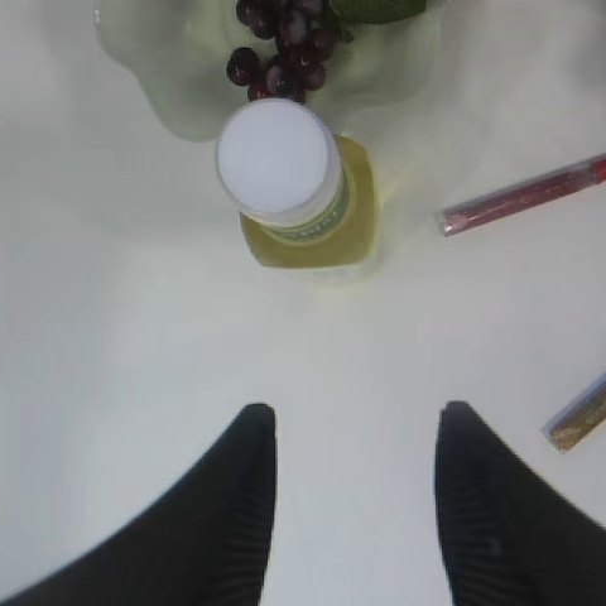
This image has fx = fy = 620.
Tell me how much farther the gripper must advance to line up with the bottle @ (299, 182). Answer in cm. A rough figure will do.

10

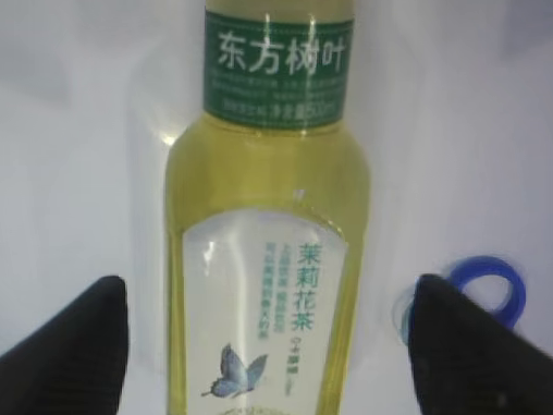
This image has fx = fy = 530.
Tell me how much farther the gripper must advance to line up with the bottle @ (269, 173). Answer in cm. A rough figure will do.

3

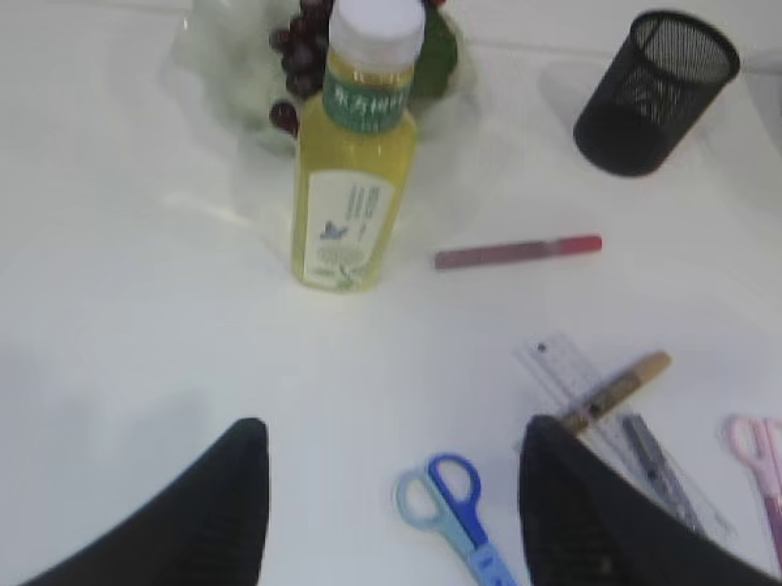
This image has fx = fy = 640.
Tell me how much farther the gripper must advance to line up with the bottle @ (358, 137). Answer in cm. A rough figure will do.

22

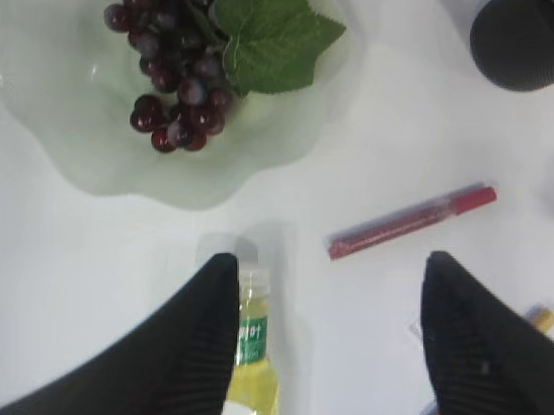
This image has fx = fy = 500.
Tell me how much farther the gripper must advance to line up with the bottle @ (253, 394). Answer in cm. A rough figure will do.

13

